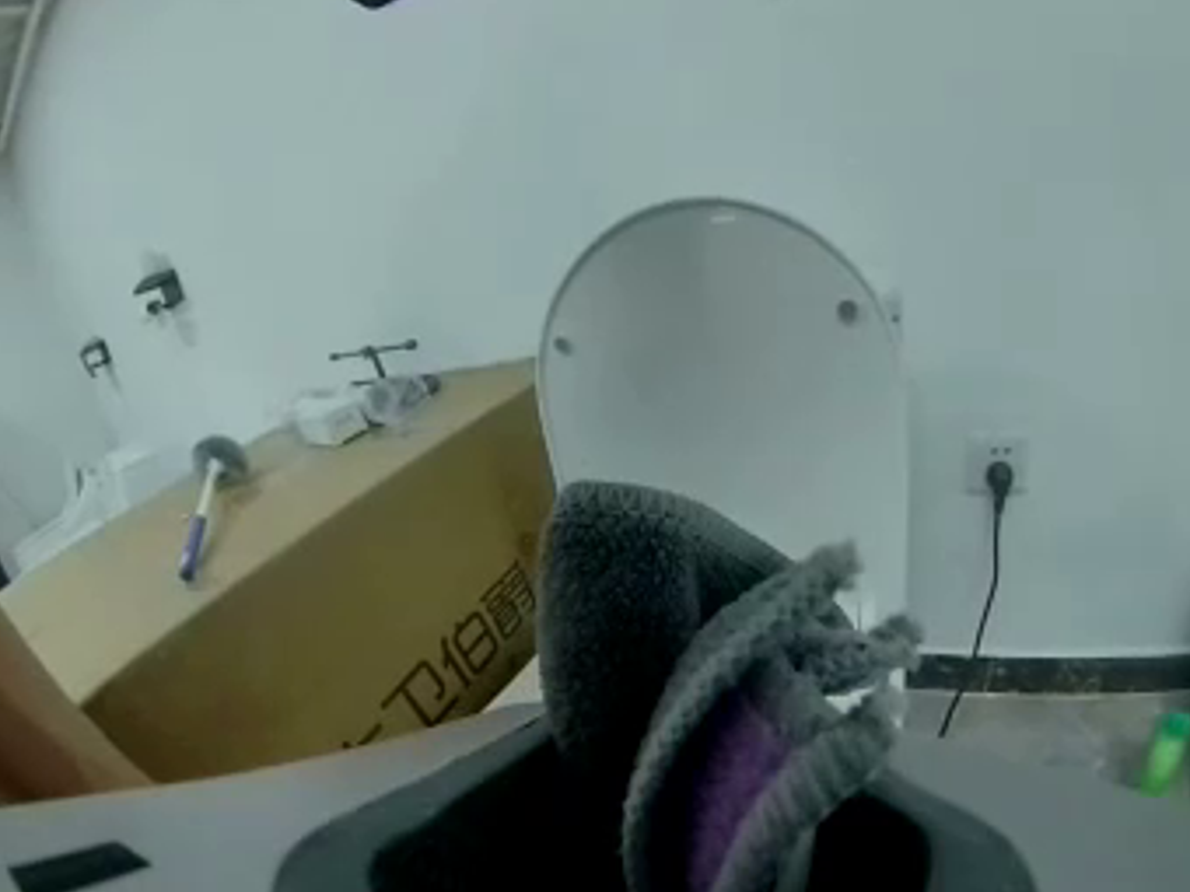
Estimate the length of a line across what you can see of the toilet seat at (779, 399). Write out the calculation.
True span ≈ 34.9 cm
Opposite edges: (558, 295), (903, 458)
Span in pixels = √((903 - 558)² + (458 - 295)²) = 382 px
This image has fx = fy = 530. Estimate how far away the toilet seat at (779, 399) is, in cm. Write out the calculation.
Depth = focal length · true span / span in pixels = 530 · 34.9 / 382 = 48.4 cm
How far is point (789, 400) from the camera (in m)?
0.45
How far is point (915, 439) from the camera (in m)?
0.65
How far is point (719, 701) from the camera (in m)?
0.07
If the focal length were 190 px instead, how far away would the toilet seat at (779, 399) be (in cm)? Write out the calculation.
Depth = focal length · true span / span in pixels = 190 · 34.9 / 382 = 17.4 cm
